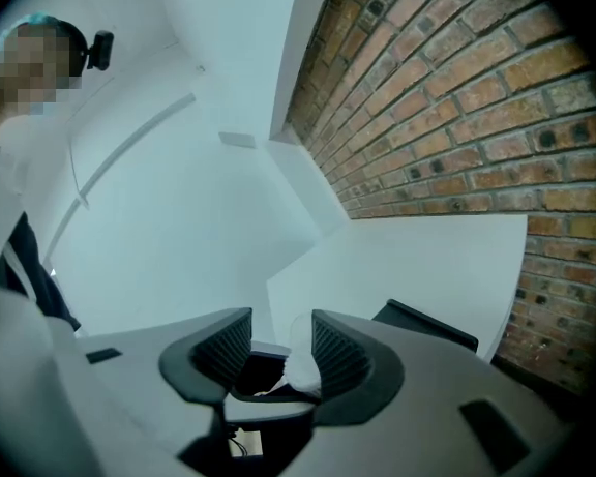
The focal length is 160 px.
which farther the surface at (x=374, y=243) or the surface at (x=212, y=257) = The surface at (x=212, y=257)
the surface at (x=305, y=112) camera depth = 61.3 cm
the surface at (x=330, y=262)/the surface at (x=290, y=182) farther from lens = The surface at (x=290, y=182)
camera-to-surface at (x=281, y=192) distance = 95.2 cm
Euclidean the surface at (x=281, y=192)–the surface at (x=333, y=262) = 57.4 cm
